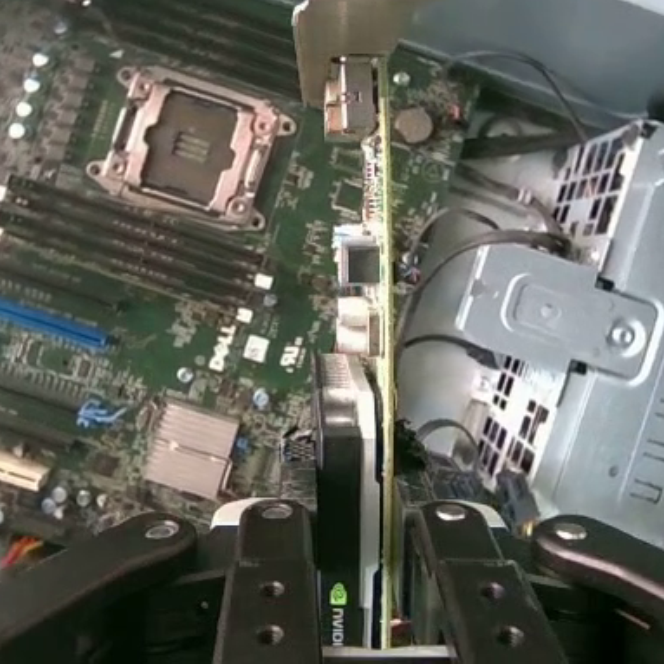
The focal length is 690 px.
Moving the silver bracket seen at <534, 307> over to the motherboard seen at <106, 307> requires a horizontal shift in the frame to the left.
For the CPU socket to get to the silver bracket, it must be dragged across the image to the right.
the on-screen vertical direction for getting the CPU socket to the silver bracket is down
For the CPU socket versus the motherboard seen at <106, 307> in the camera frame, the vertical direction is up.
